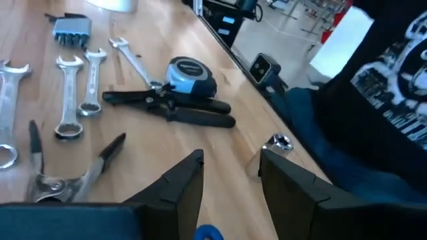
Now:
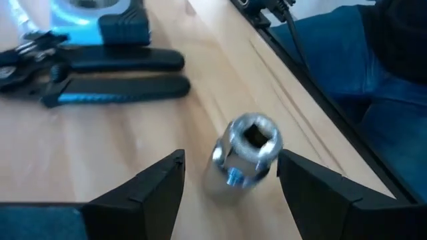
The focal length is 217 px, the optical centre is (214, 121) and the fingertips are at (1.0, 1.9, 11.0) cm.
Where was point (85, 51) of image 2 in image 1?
[181, 95]
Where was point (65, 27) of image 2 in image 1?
[177, 82]
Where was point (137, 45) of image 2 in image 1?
[206, 96]
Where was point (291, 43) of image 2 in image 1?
[285, 108]
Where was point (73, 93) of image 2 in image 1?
[181, 115]
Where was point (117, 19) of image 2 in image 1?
[202, 82]
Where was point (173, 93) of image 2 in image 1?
[228, 124]
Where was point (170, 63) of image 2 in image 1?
[224, 109]
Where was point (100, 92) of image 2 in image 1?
[193, 117]
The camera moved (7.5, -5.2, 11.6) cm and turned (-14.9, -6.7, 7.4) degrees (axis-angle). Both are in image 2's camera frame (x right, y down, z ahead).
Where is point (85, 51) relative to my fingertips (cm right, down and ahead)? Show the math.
In image 1: (181, 95)
Lens distortion: small
With the camera's turn undone = (181, 95) rotated by (14.9, 6.7, -7.4) degrees = (198, 39)
Disparity in x = 198 - 85 = 113 px
Pixels from centre = 198 - 214 = -16 px
Depth = (focal length * move right - pixels from centre * move ahead) / disparity = (217 * 7.5 - (-16) * 11.6) / 113 = (1627.5 - (-185.6)) / 113 = 1813.1 / 113 = 16.0 cm
Right of the camera: about -9.6 cm
Down from the camera: about -5.3 cm
From the fingertips = (right, down, depth) - fingertips = (-9.6, -5.3, 16.0) - (1.0, 1.9, 11.0) = (-10.6, -7.2, 5.0) cm
Between the fingers? no
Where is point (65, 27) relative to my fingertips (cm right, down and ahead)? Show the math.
In image 1: (177, 82)
Lens distortion: small
With the camera's turn undone = (177, 82) rotated by (14.9, 6.7, -7.4) degrees = (192, 25)
Disparity in x = 192 - 65 = 127 px
Pixels from centre = 192 - 214 = -22 px
Depth = (focal length * move right - pixels from centre * move ahead) / disparity = (217 * 7.5 - (-22) * 11.6) / 127 = (1627.5 - (-255.2)) / 127 = 1882.7 / 127 = 14.8 cm
Right of the camera: about -10.4 cm
Down from the camera: about -6.6 cm
From the fingertips = (right, down, depth) - fingertips = (-10.4, -6.6, 14.8) - (1.0, 1.9, 11.0) = (-11.4, -8.5, 3.8) cm
Between the fingers? no
